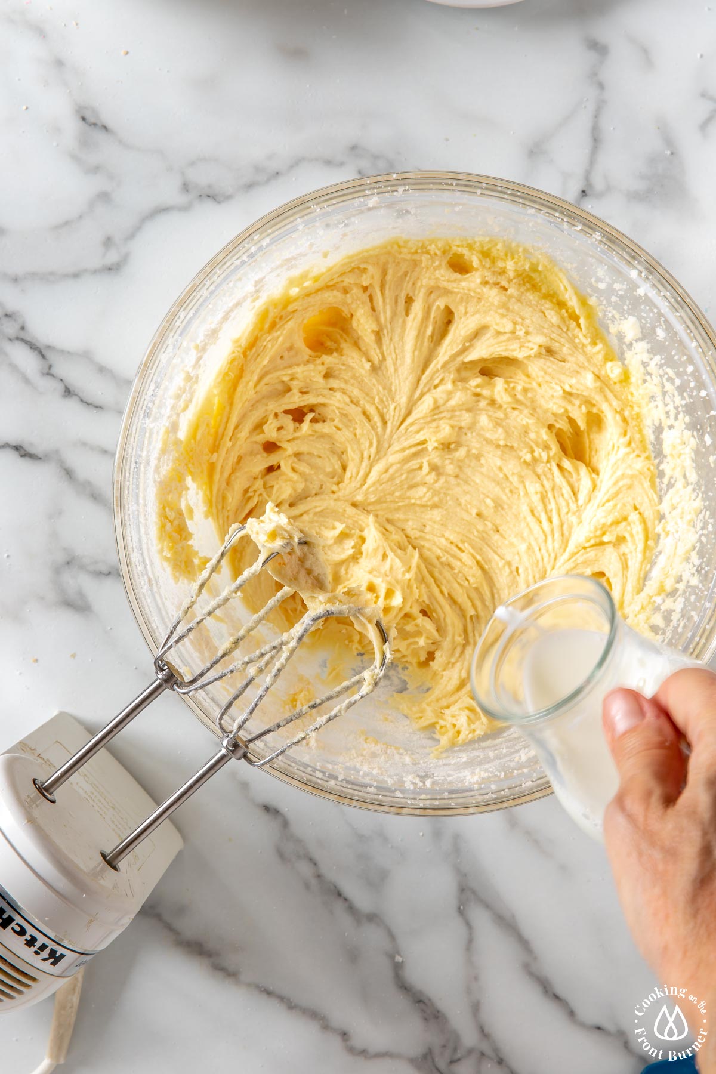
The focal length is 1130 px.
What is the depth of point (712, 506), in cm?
51.2
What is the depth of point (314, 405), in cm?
54.3
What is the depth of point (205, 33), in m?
0.540
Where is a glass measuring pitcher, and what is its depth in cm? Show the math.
Pixel: (567, 682)
Edge pixels: (550, 579), (590, 835)
Size in the image = sqrt((590 - 550)^2 + (835 - 579)^2) = 259 px
Actual size: about 9.6 cm
Depth = focal length * actual size / size in the image = 1130 * 9.6 / 259 = 41.9 cm
